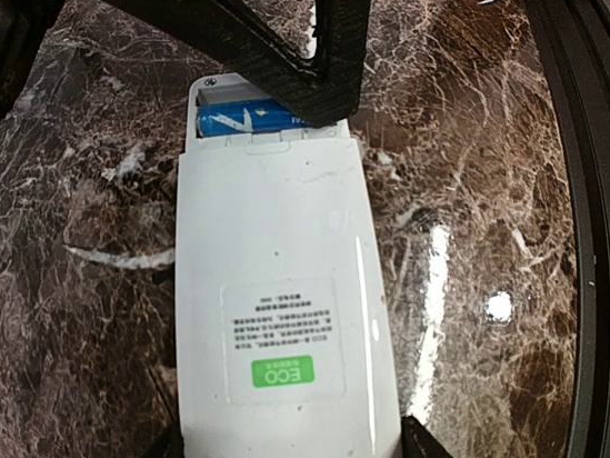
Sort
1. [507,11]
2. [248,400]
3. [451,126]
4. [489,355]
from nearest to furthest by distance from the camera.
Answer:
[248,400], [489,355], [451,126], [507,11]

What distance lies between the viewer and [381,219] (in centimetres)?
12.1

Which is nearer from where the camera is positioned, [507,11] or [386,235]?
[386,235]

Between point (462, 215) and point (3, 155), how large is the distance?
189mm

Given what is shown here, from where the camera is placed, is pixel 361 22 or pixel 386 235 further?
pixel 386 235

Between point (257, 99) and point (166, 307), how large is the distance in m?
0.07

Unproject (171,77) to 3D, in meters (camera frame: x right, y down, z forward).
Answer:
(-0.055, -0.064, 0.144)

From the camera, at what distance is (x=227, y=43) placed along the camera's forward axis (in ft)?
0.26

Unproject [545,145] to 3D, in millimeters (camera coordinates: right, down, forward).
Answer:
(100, -35, 135)

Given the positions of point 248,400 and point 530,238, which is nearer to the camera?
point 248,400

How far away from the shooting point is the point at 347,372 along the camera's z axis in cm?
8.6

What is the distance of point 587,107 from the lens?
0.14 meters

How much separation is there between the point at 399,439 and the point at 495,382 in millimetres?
41

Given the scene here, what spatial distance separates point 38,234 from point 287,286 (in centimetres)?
9.7

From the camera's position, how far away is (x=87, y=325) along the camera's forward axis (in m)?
0.10

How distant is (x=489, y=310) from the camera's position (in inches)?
4.33

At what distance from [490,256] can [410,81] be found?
7.6cm

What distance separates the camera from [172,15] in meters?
0.07

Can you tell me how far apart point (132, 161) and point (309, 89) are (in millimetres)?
72

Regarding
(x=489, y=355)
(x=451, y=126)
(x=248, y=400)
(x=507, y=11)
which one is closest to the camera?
(x=248, y=400)

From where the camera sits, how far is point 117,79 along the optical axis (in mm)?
144

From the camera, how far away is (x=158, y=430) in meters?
0.09

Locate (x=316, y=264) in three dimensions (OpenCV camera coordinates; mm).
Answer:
(3, 9, 97)
